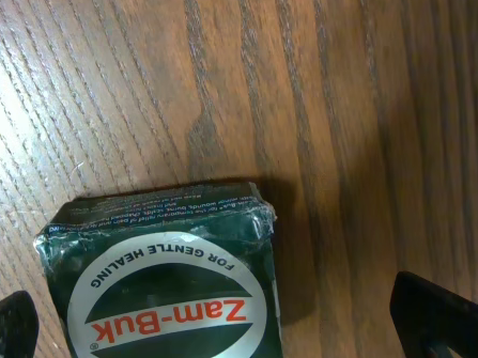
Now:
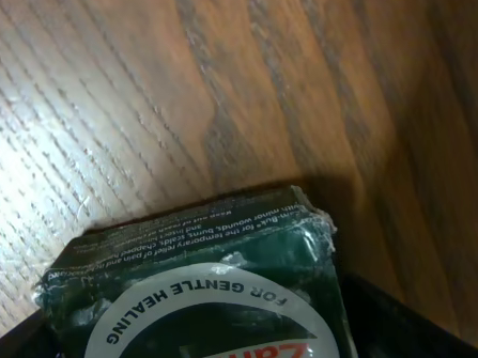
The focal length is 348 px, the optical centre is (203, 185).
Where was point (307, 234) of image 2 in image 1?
[255, 218]
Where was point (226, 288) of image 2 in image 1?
[190, 252]
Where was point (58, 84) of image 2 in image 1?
[76, 64]
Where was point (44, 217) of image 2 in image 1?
[40, 172]
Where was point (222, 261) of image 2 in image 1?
[190, 231]
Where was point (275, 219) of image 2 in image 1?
[233, 205]
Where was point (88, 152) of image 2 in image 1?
[90, 124]
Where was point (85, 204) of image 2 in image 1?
[78, 167]
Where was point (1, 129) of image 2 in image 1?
[18, 91]
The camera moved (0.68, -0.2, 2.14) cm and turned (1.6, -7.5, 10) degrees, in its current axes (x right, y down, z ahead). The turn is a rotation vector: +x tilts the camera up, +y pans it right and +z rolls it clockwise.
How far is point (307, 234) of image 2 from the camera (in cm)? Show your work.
In image 1: (255, 218)
Lens distortion: small
Corrected for the turn = (255, 218) rotated by (-1.6, 7.5, -10) degrees = (309, 215)
Parallax in y = 215 - 234 = -19 px
Pixels from centre = 215 - 185 = 30 px
Depth = (focal length * move down - pixels from centre * move ahead) / parallax = (348 * (-0.2) - 30 * 2.14) / (-19) = (-69.6 - 64.2) / (-19) = -133.8 / (-19) = 7.0 cm
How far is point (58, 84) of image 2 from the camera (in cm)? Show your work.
In image 1: (76, 64)
Lens distortion: small
Corrected for the turn = (76, 64) rotated by (-1.6, 7.5, -10) degrees = (109, 98)
Parallax in x = 109 - 58 = 51 px
Pixels from centre = 109 - 203 = -94 px
Depth = (focal length * move right - pixels from centre * move ahead) / parallax = (348 * 0.68 - (-94) * 2.14) / 51 = (236.64 - (-201.16)) / 51 = 437.8 / 51 = 8.6 cm
